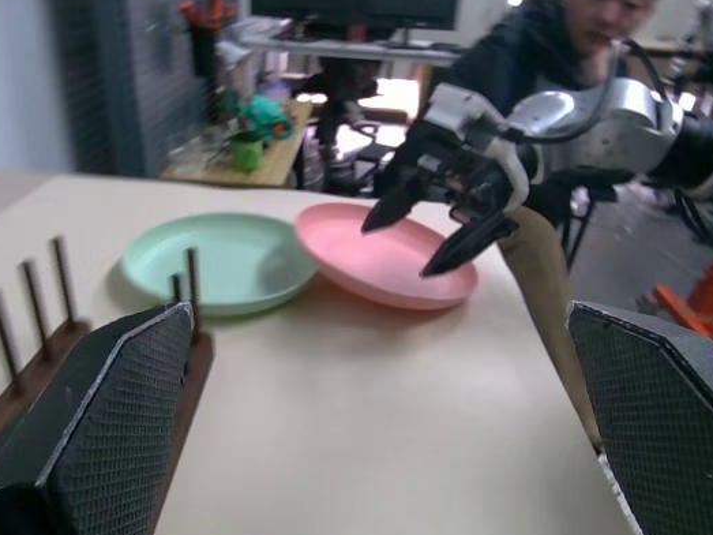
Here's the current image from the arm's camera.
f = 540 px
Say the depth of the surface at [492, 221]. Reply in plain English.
About 0.417 metres from the camera.
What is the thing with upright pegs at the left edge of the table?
It looks like a brown rack with upright pegs, perhaps for holding dishes.
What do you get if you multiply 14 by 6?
Multiplying 14 by 6 gives 84.
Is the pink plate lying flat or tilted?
Tilted.
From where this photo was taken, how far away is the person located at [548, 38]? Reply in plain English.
I'd say 0.936 metres.
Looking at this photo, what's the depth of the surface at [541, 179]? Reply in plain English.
It's about 0.446 metres away.
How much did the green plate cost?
Can't tell from the photo.
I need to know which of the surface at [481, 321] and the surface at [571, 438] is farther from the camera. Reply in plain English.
It's the surface at [481, 321].
